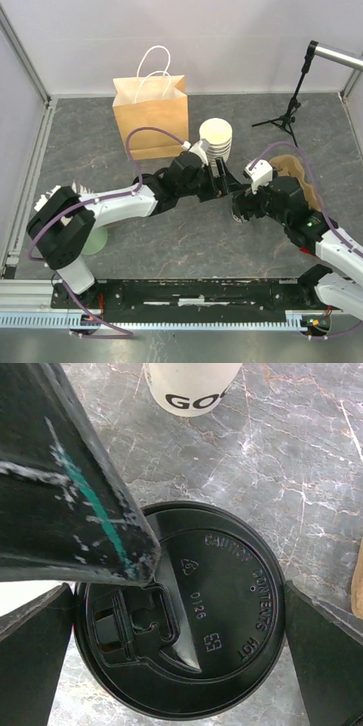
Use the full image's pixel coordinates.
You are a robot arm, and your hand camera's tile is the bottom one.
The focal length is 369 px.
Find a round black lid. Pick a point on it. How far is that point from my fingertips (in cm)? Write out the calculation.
Where the fingertips would meet: at (176, 592), depth ≈ 15.0 cm
Round black lid: at (188, 609), depth ≈ 14.1 cm
Forward = object depth − fingertip depth = 14.1 − 15.0 = -0.9 cm
Right of the fingertips ≈ 0.4 cm
Down from the fingertips ≈ 0.5 cm
Straight-line distance = √(forward² + right² + down²) = √((-0.9)² + 0.4² + 0.5²) = 1.1 cm
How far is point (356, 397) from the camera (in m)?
0.30
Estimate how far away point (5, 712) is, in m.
0.09
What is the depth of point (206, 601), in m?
0.14
